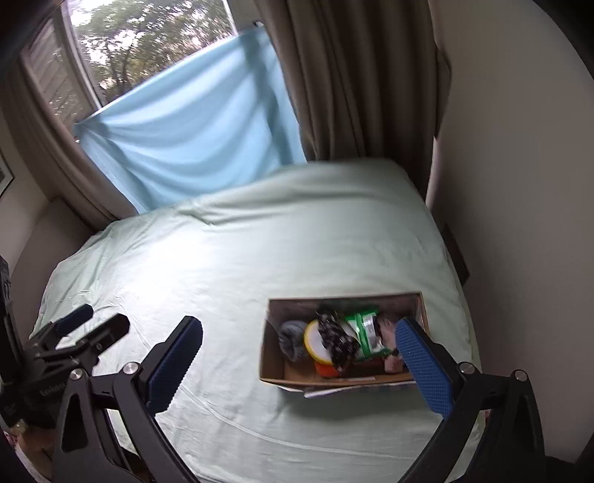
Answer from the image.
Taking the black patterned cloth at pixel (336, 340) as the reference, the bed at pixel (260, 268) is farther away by 9.7in.
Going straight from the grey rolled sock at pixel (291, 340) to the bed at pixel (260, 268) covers 9.6in.
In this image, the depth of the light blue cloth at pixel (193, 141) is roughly 34.2in.
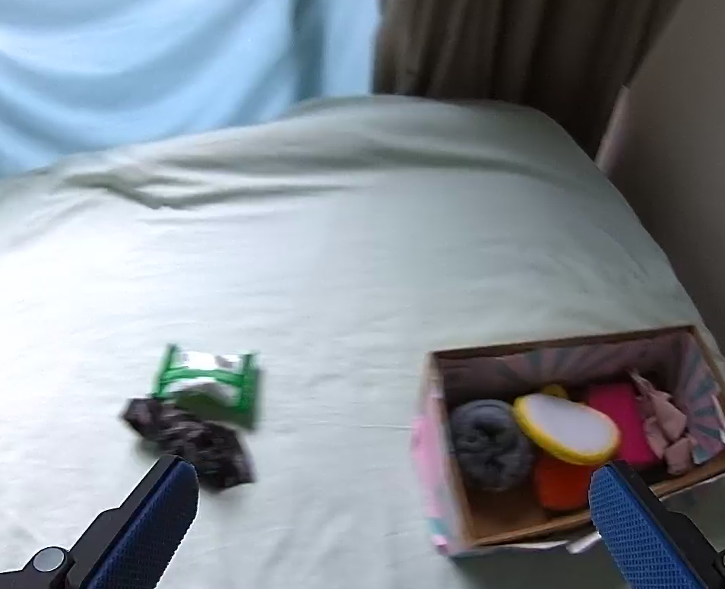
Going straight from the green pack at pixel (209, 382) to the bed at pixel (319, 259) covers 8.3in.
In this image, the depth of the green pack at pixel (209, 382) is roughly 16.2in.
